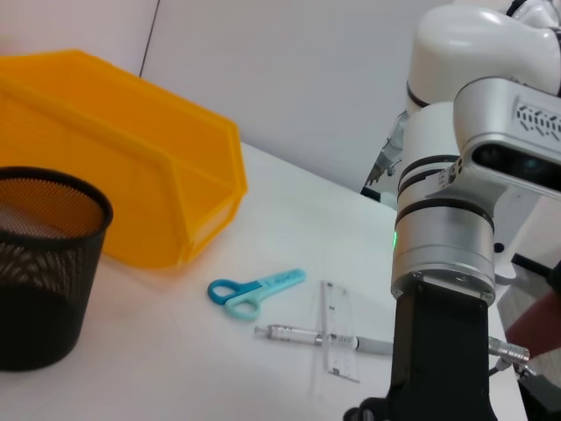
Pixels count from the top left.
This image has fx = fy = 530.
The depth of the spot at column 174, row 261 is 44.4 cm.
Looking at the spot at column 226, row 403 and the spot at column 543, row 271, what sits nearer the lens is the spot at column 226, row 403.
Comparing the spot at column 222, row 383 and the spot at column 246, row 32, the more distant object is the spot at column 246, row 32.
In camera coordinates, the spot at column 146, row 402 has a depth of 35.0 cm.
Relative to the camera, the spot at column 69, row 229 sits at a depth of 37.0 cm.
